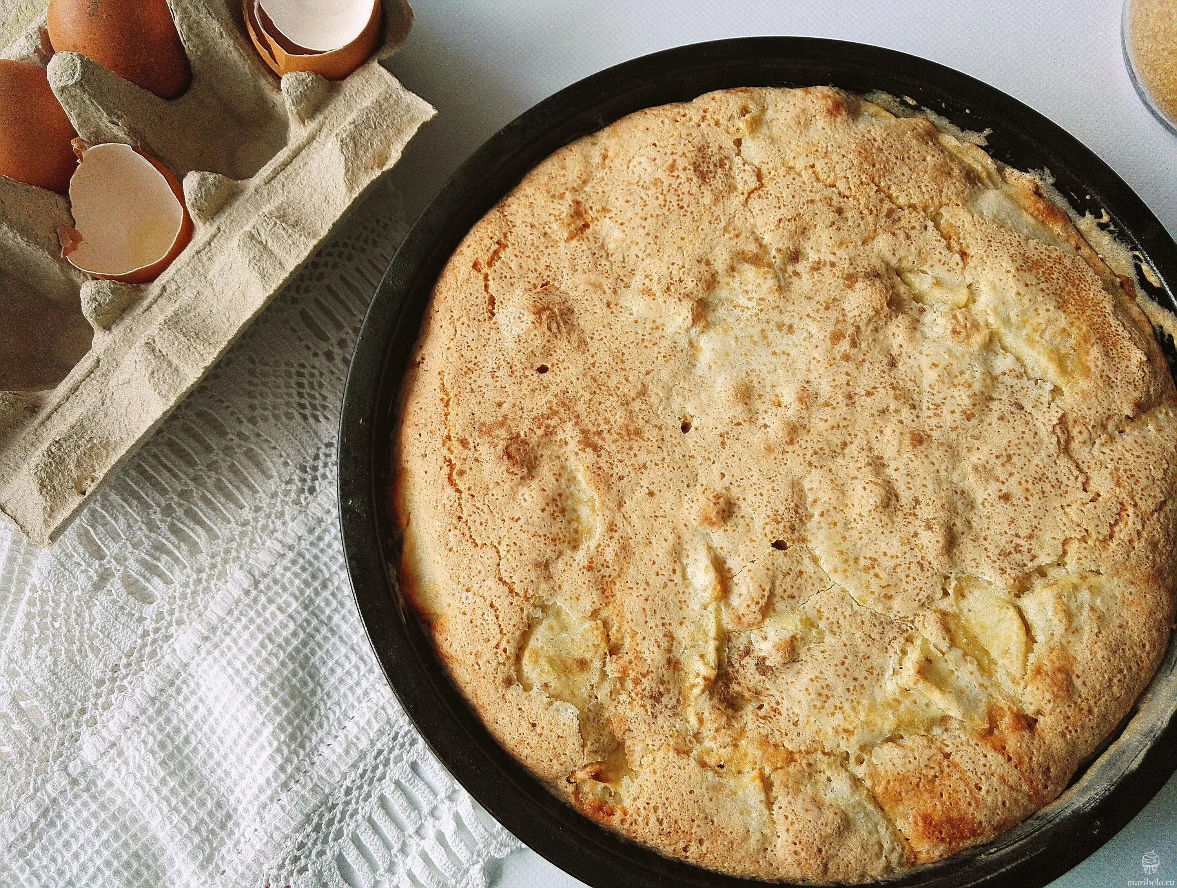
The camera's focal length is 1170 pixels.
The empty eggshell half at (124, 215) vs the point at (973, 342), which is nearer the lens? The point at (973, 342).
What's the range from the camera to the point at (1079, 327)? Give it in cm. 31.9 centimetres.
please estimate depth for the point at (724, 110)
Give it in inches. 13.3 inches.
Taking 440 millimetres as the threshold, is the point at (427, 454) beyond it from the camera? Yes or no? No.
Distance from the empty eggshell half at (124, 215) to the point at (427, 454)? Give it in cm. 13.0 centimetres.
